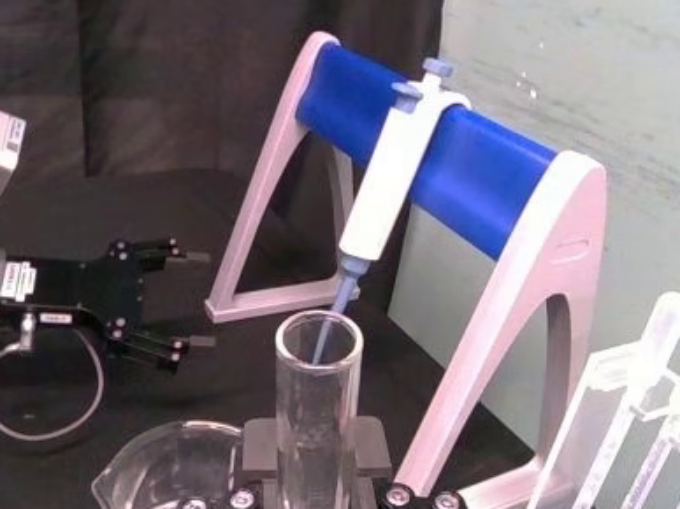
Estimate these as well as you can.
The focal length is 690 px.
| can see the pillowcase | NO |
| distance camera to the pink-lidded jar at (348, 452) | not in frame |
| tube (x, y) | (315, 411) |
